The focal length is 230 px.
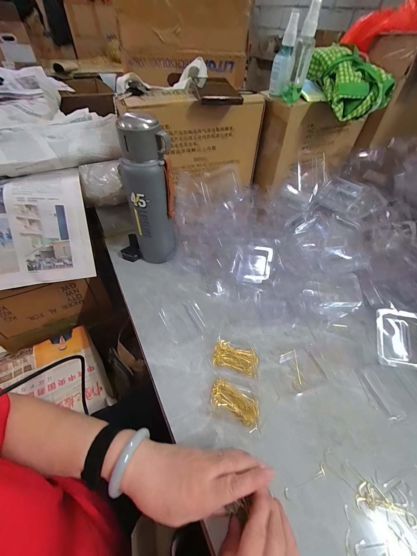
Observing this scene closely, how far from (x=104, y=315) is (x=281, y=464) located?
2.193 feet

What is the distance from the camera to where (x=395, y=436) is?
33.3cm

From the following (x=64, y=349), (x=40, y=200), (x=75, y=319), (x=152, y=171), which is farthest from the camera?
(x=75, y=319)

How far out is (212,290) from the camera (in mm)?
487

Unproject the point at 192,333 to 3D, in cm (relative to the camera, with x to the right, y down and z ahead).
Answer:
(-2.9, 10.0, 42.0)

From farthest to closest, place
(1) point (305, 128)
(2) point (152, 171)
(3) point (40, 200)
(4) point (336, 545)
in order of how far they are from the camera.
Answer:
(1) point (305, 128)
(3) point (40, 200)
(2) point (152, 171)
(4) point (336, 545)

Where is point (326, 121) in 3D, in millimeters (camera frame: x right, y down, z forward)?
(268, -356, 530)

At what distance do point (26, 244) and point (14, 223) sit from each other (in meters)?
0.04

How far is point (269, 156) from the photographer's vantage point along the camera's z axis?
54.1cm

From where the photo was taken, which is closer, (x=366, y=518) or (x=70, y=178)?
(x=366, y=518)

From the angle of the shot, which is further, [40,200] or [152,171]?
[40,200]

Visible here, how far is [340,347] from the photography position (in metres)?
0.41

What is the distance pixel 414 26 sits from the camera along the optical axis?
19.55 inches

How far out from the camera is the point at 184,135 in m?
0.47

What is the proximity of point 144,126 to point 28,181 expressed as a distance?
287mm

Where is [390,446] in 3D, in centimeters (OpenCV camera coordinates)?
(25.1, 23.3, 32.3)

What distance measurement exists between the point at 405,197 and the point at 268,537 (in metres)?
0.73

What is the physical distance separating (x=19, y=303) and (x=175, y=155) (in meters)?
0.55

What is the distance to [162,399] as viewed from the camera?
0.35 m

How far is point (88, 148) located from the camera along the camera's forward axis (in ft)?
1.61

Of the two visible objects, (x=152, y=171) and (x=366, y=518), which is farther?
(x=152, y=171)

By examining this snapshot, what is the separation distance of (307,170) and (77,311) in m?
0.78

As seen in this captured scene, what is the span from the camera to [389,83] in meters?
0.44
